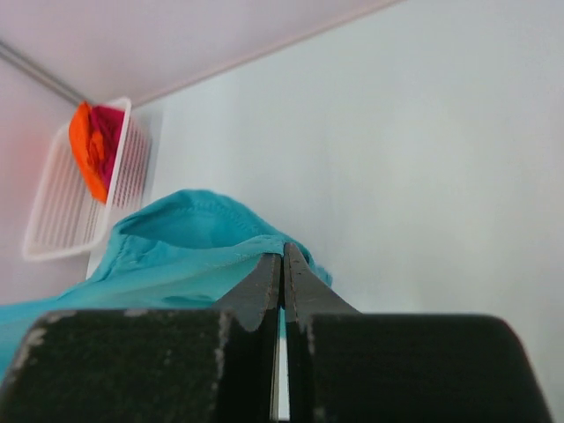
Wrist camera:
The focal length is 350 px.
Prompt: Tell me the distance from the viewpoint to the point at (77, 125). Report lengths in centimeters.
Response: 76.6 centimeters

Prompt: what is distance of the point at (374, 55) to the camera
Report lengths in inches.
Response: 25.2 inches

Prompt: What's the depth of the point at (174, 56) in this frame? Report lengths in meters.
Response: 0.795 meters

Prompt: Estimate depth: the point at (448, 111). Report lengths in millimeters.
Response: 534 millimeters

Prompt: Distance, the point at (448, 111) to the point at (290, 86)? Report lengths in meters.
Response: 0.312 meters

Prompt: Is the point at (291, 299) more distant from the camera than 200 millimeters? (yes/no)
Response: no

